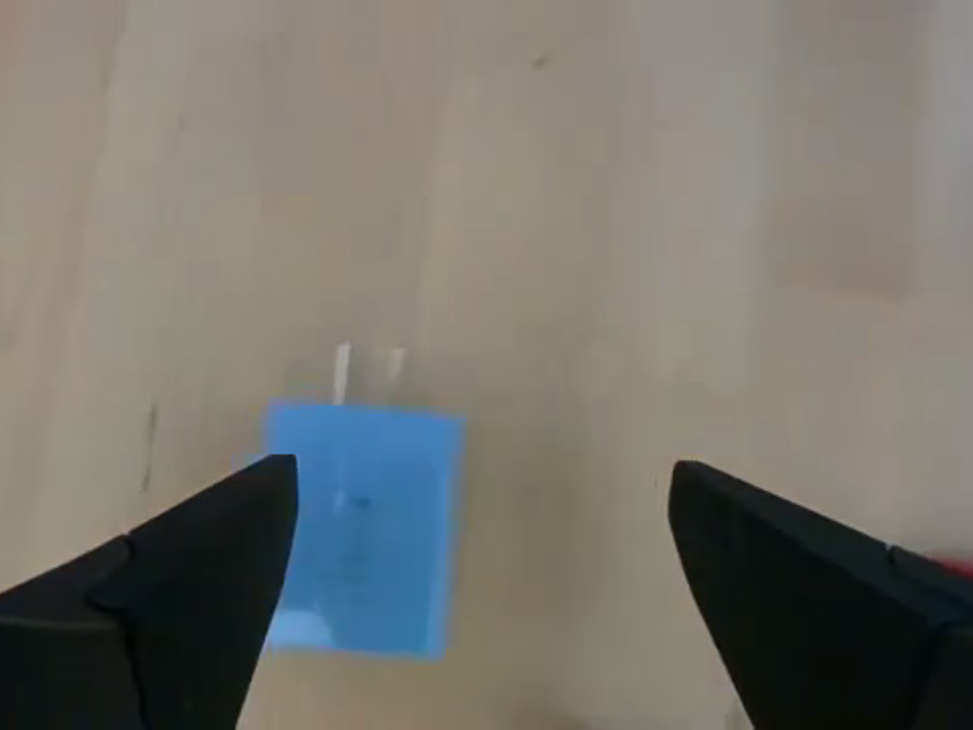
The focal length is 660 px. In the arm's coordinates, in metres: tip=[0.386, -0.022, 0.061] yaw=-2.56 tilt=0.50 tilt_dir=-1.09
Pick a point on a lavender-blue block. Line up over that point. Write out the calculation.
Lavender-blue block: pixel (363, 530)
Going straight down, the gripper lands at: (456, 481)
Error right in the picture ≈ -0.021 m
Error up in the picture ≈ -0.010 m
Picture right, in the arm's axes = (cos(yaw), sin(yaw)) = (cos(-2.56), sin(-2.56)) = (-0.836, -0.549)
Picture up, in the arm's axes = (-sin(yaw), cos(yaw)) = (0.549, -0.836)
Move = error right · picture right + error up · picture up = -0.021 · (-0.836, -0.549) + (-0.010) · (0.549, -0.836) = (0.012, 0.020) m
Target = tip + move = (0.386, -0.022) + (0.012, 0.020) = (0.398, -0.002) m
Length of the move = √(0.012² + 0.020²) = 0.023 m
Already lined up (within 0.02 m)? 0.023 ≥ 0.02, so no
